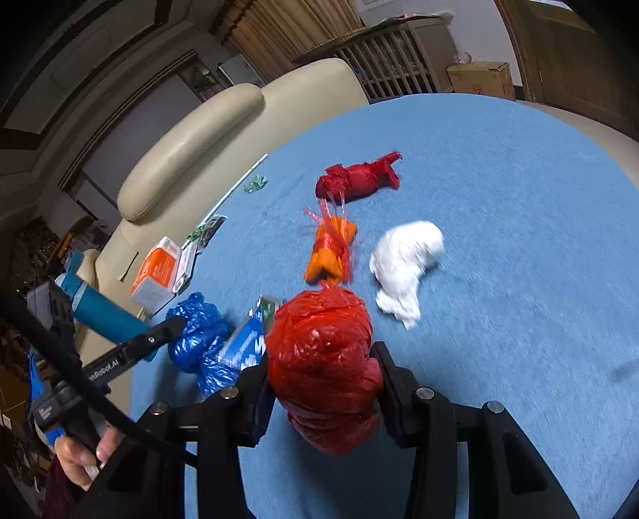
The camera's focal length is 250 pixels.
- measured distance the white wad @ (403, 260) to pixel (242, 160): 25 inches
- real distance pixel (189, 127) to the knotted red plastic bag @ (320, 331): 26 inches
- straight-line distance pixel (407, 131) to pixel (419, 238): 11 inches
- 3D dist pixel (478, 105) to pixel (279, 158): 18 inches
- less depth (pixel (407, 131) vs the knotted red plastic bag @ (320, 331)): The knotted red plastic bag @ (320, 331)
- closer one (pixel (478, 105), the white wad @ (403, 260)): The white wad @ (403, 260)
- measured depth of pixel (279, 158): 21 inches
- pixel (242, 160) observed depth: 24 inches
